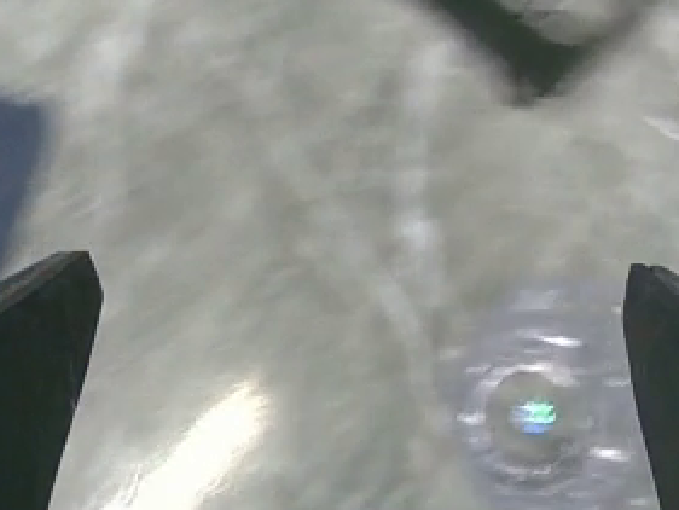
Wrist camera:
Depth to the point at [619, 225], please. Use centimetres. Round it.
41 centimetres.
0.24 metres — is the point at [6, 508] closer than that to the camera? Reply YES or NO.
YES.
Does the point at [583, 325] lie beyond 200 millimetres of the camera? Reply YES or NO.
YES.
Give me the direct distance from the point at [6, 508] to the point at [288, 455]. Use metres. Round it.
0.27 metres.
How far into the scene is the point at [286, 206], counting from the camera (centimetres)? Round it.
41 centimetres.
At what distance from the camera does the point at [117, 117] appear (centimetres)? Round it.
42 centimetres.
